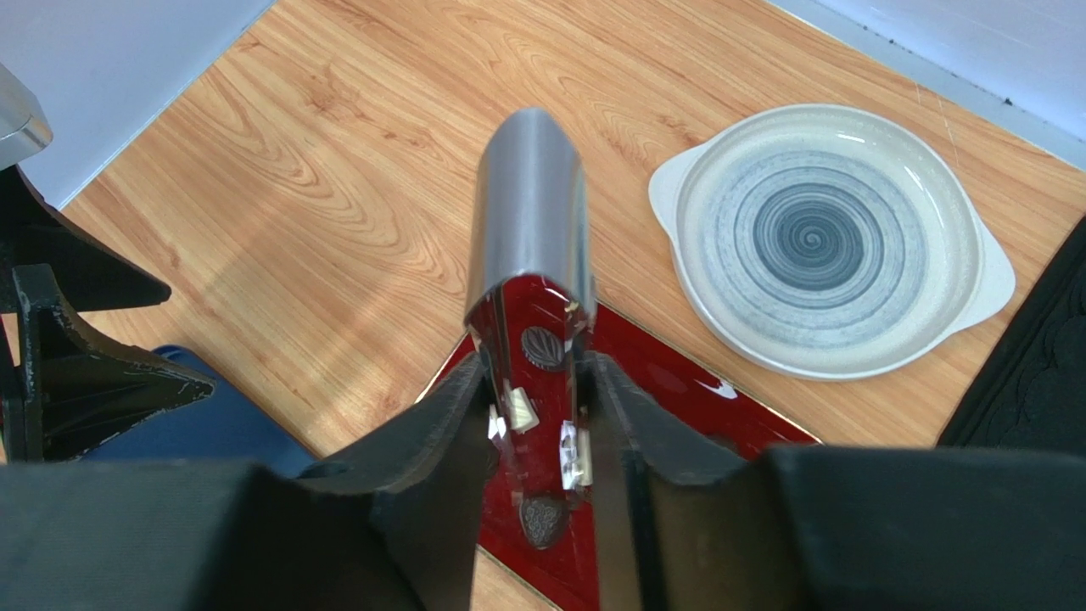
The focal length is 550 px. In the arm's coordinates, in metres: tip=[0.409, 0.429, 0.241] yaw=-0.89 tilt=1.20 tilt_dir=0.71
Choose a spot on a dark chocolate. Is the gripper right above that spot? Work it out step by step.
Dark chocolate: pixel (545, 344)
Going straight down, the gripper lands at: (533, 366)
Error right in the image ≈ 0.005 m
Error up in the image ≈ 0.000 m
Image right, in the arm's axes = (cos(yaw), sin(yaw)) = (cos(-0.89), sin(-0.89)) = (0.629, -0.777)
Image up, in the arm's axes = (-sin(yaw), cos(yaw)) = (0.777, 0.629)
Move = error right · image right + error up · image up = 0.005 · (0.629, -0.777) + 0.000 · (0.777, 0.629) = (0.003, -0.004) m
New position = tip + move = (0.409, 0.429) + (0.003, -0.004) = (0.412, 0.425) m
Distance to move = √(0.003² + (-0.004)²) = 0.005 m
Lined up (within 0.02 m)? 0.005 < 0.02, so yes
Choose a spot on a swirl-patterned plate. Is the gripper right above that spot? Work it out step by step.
Swirl-patterned plate: pixel (829, 242)
Going straight down, the gripper lands at: (533, 366)
Error right in the image ≈ 0.177 m
Error up in the image ≈ 0.119 m
Image right, in the arm's axes = (cos(yaw), sin(yaw)) = (cos(-0.89), sin(-0.89)) = (0.629, -0.777)
Image up, in the arm's axes = (-sin(yaw), cos(yaw)) = (0.777, 0.629)
Move = error right · image right + error up · image up = 0.177 · (0.629, -0.777) + 0.119 · (0.777, 0.629) = (0.204, -0.063) m
New position = tip + move = (0.409, 0.429) + (0.204, -0.063) = (0.613, 0.366) m
Distance to move = √(0.204² + (-0.063)²) = 0.214 m
Lined up (within 0.02 m)? 0.214 ≥ 0.02, so no
